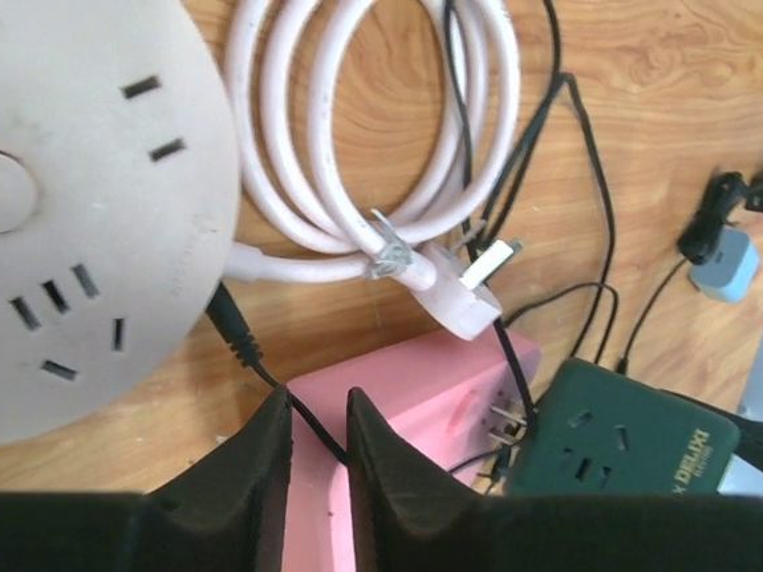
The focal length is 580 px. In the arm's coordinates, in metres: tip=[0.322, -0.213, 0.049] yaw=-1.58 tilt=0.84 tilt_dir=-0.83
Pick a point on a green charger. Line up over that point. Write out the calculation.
Green charger: at (623, 438)
Going straight down, the gripper lands at: (250, 354)
Gap right in the image ≈ 0.096 m
Gap up in the image ≈ -0.029 m
Image right, in the arm's axes = (cos(yaw), sin(yaw)) = (cos(-1.58), sin(-1.58)) = (-0.009, -1.000)
Image up, in the arm's axes = (-sin(yaw), cos(yaw)) = (1.000, -0.009)
Move = gap right × image right + gap up × image up = 0.096 × (-0.009, -1.000) + (-0.029) × (1.000, -0.009) = (-0.030, -0.096) m
New position = tip + move = (0.322, -0.213) + (-0.030, -0.096) = (0.292, -0.309) m
Distance to move = √((-0.030)² + (-0.096)²) = 0.101 m
Lined up before the move (within 0.02 m)? 0.101 ≥ 0.02, so no
